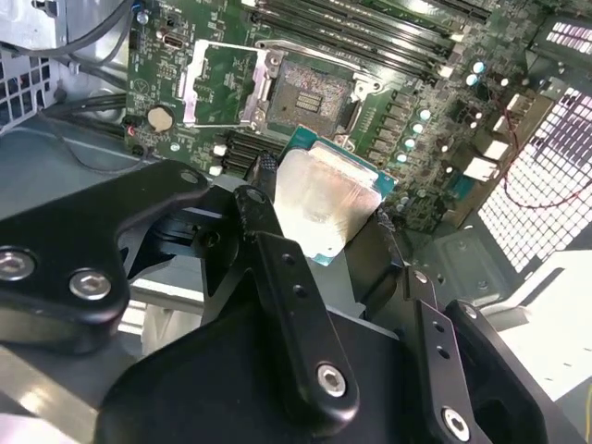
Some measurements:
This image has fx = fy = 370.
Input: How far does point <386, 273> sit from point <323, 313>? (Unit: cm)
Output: ~5.5 cm
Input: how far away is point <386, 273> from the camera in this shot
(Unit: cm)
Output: ~12.5 cm
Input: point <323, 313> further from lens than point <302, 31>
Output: nope
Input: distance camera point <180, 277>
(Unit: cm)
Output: ~22.4 cm
